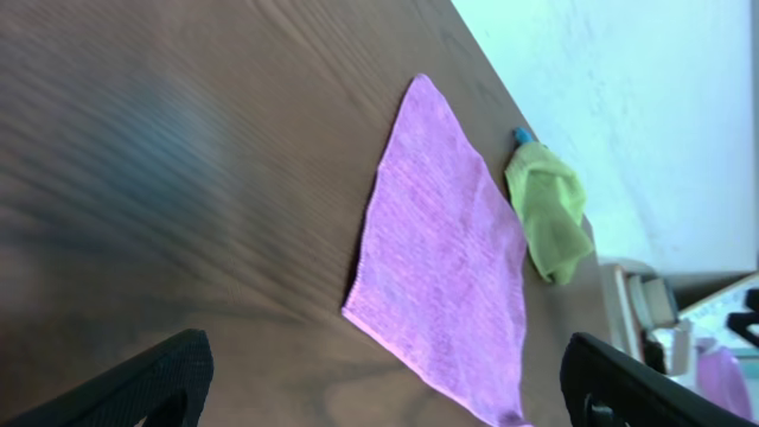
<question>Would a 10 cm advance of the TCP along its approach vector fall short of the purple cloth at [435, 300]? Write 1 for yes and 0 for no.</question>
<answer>1</answer>
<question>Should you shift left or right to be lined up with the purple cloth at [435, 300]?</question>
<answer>right</answer>
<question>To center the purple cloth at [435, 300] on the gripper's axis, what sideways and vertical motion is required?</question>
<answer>right: 4.7 cm, down: 14.3 cm</answer>
